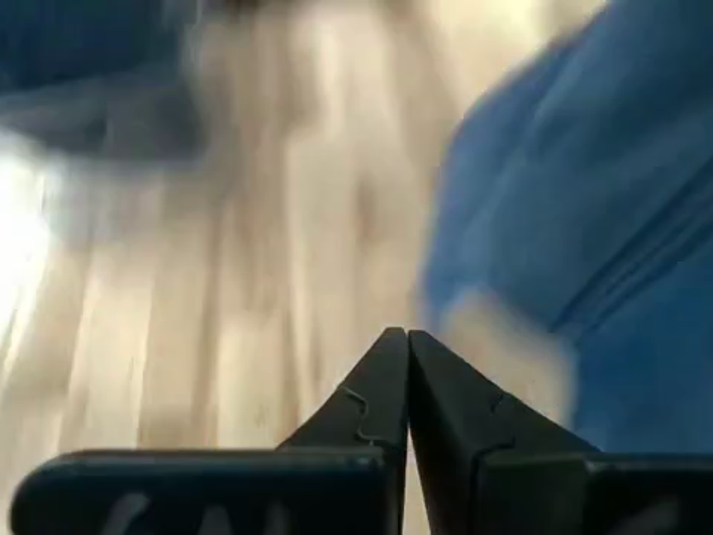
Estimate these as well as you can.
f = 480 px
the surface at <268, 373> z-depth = 26.7 cm
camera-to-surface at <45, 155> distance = 38.5 cm
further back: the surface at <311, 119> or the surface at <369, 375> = The surface at <311, 119>
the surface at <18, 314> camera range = 31.0 cm
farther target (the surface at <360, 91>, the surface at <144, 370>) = The surface at <360, 91>
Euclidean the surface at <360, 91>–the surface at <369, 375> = 33.3 cm
